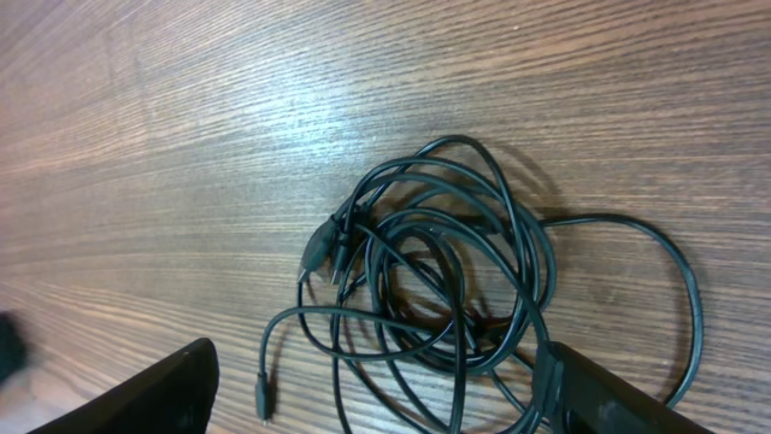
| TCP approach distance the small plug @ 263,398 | 115 millimeters. |
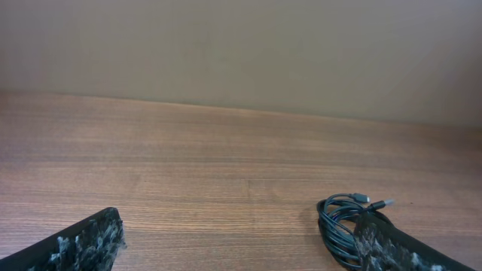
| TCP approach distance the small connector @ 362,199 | 224 millimeters. |
